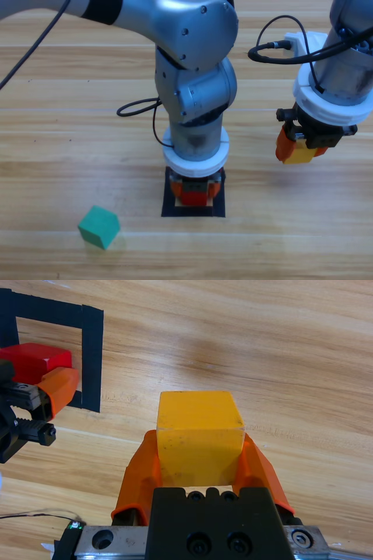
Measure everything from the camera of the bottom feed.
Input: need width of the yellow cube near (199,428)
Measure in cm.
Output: 4.4 centimeters
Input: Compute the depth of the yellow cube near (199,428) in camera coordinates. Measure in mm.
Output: 109 millimeters
